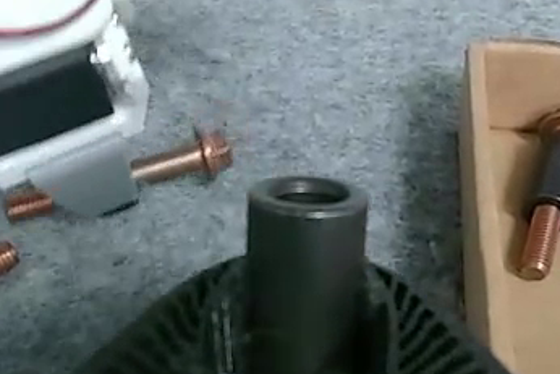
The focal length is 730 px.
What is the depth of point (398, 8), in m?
0.348
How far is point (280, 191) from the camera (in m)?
0.120
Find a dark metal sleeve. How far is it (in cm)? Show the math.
Position in the image: (308, 221)
Edges: (247, 299), (361, 302)
Apparent span = sqrt((361 - 247)^2 + (302 - 299)^2) = 114 px
Actual span: about 1.8 cm
Distance from the camera = focal length * actual span / apparent span = 730 * 1.8 / 114 = 11.5 cm
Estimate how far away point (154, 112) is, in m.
0.288
